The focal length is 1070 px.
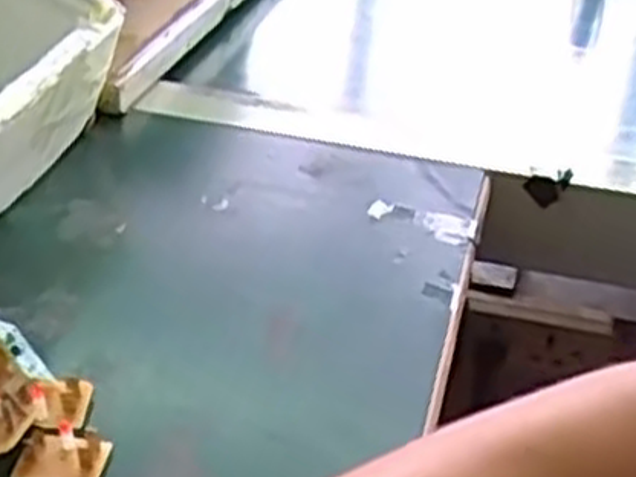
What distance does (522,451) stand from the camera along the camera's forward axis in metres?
0.304

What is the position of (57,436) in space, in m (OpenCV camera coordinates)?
(-0.094, 0.071, 0.389)

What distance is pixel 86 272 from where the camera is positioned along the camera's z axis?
47.8 cm

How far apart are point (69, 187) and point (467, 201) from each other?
0.663 feet

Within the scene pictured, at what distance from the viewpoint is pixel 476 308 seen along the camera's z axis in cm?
83.4

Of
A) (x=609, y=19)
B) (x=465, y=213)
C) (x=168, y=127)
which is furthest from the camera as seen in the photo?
(x=609, y=19)

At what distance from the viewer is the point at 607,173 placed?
4.212 feet

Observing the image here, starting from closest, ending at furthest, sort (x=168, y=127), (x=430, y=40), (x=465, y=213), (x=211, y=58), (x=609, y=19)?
(x=465, y=213) < (x=168, y=127) < (x=211, y=58) < (x=609, y=19) < (x=430, y=40)

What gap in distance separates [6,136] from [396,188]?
19.5 centimetres

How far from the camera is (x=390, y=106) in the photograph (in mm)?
1246

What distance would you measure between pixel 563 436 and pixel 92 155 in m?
0.347

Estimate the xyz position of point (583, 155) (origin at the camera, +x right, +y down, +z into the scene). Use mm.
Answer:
(314, -99, 1259)

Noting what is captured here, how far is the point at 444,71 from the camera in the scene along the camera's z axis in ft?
3.845

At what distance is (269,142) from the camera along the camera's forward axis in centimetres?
57.6

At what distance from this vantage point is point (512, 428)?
0.315 meters

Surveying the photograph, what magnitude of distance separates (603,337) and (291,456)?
0.352 m

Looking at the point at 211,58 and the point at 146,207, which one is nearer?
the point at 146,207

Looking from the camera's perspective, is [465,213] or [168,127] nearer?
[465,213]

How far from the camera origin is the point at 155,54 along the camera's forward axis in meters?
0.612

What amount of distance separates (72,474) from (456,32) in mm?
822

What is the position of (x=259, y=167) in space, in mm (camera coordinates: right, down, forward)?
(-30, -37, 556)

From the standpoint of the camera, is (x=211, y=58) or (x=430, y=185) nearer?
(x=430, y=185)

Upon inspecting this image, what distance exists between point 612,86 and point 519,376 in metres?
0.435
